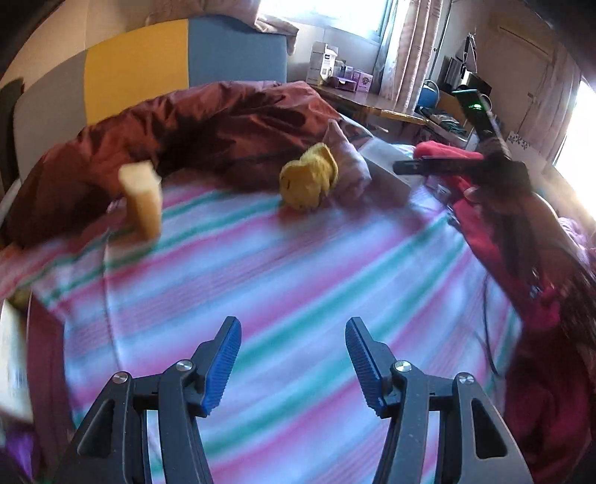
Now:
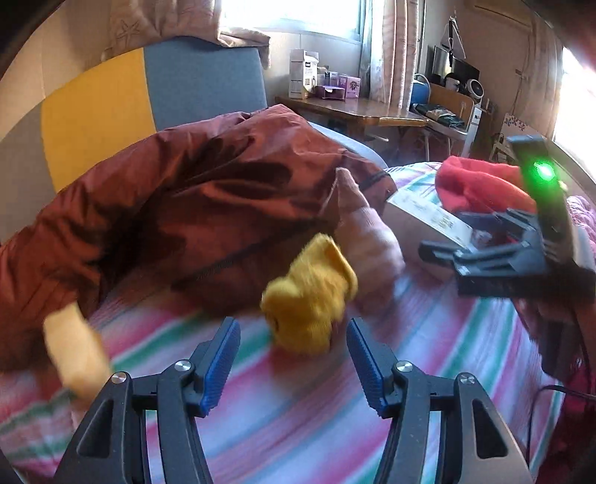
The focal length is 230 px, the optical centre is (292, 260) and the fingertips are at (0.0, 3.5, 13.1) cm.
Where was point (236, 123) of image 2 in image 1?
[273, 86]
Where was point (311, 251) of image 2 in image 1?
[313, 148]
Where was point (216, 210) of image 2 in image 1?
[257, 131]
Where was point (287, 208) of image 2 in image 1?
[299, 141]
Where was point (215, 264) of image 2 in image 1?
[251, 159]
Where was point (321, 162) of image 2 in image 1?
[324, 119]
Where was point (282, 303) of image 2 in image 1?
[294, 170]
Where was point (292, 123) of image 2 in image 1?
[309, 93]
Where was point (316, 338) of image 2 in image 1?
[311, 195]
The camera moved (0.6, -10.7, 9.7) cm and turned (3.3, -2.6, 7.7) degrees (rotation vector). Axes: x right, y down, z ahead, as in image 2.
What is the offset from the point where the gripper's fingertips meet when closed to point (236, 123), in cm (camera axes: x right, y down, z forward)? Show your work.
Match in image 1: (273, 86)
Lens distortion: too large to triangulate
Depth ≈ 20.2 cm
Right of the camera ≈ -5.8 cm
Down from the camera ≈ -14.2 cm
Offset = (right, down, depth) − fingertips = (-5.8, -14.2, 20.2) − (0.0, 3.5, 13.1) = (-5.8, -17.7, 7.1) cm
Is that point where the fingertips would close? no
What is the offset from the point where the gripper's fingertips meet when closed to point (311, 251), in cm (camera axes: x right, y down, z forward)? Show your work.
Match in image 1: (313, 148)
Lens distortion: too large to triangulate
Depth ≈ 14.2 cm
Right of the camera = (x − centre x) × depth ÷ focal length = (311 − 292) × 14.2 ÷ 230 = 1.2 cm
Down from the camera = (y − centre y) × depth ÷ focal length = (251 − 260) × 14.2 ÷ 230 = -0.6 cm
Offset = (right, down, depth) − fingertips = (1.2, -0.6, 14.2) − (0.0, 3.5, 13.1) = (1.2, -4.1, 1.1) cm
Is that point where the fingertips would close? no
